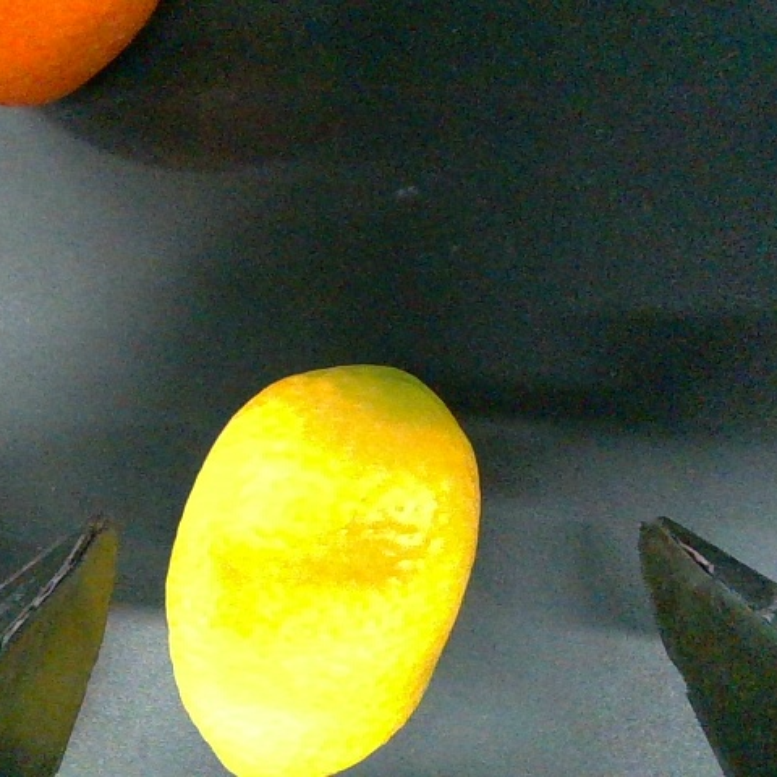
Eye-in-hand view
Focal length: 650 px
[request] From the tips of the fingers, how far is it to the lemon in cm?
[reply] 0.9 cm
